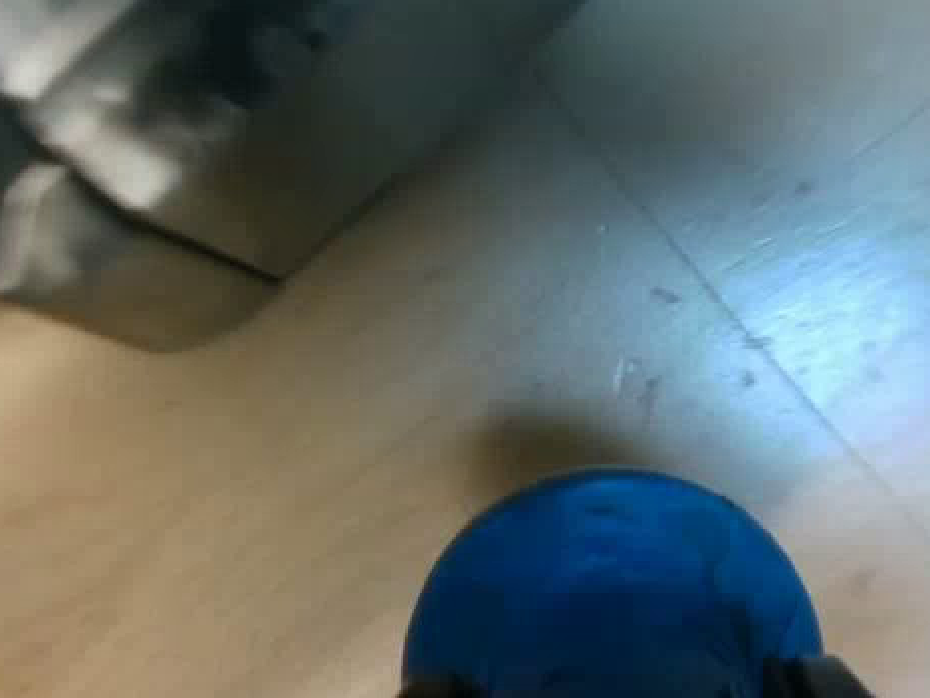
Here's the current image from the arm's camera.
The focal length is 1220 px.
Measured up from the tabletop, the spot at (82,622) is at 0.0 cm.
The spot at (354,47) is 5.1 cm above the tabletop.
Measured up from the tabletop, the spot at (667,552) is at 6.2 cm.
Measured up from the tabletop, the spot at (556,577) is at 6.3 cm.
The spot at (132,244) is 5.0 cm above the tabletop.
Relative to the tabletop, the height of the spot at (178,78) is 5.6 cm.
